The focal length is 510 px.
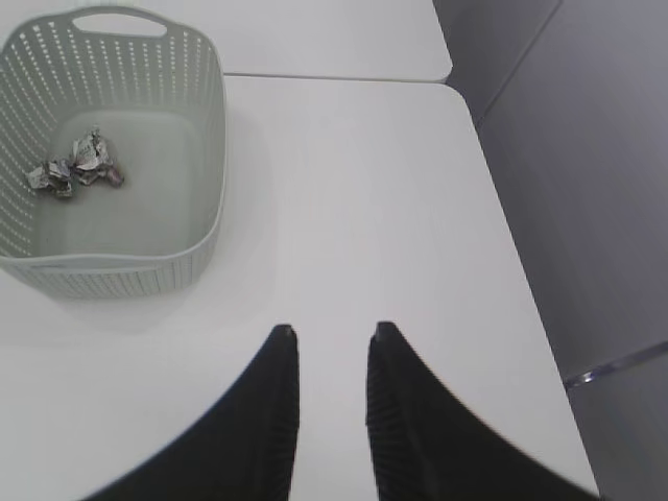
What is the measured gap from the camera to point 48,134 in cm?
42.6

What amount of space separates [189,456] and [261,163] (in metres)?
0.419

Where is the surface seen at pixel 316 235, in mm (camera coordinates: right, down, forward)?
(-17, 4, 448)

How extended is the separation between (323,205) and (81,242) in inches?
7.83

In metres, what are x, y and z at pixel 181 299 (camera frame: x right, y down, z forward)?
(-0.120, 0.052, 0.396)

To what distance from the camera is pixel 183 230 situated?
0.423 meters

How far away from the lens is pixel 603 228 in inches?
22.91

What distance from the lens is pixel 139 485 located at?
0.202ft

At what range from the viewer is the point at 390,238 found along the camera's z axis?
461mm

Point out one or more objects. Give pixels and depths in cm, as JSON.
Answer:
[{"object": "basket", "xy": [199, 125], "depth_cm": 46.8}]

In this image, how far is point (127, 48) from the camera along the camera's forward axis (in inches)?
16.68

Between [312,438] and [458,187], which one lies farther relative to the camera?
[458,187]

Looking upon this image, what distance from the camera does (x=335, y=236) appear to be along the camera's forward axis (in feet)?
1.481

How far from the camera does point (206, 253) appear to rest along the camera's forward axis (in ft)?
1.151

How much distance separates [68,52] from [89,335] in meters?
0.224

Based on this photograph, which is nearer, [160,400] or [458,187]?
[160,400]

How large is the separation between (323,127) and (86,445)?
33.3 centimetres

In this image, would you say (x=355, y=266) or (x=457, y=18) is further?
(x=457, y=18)
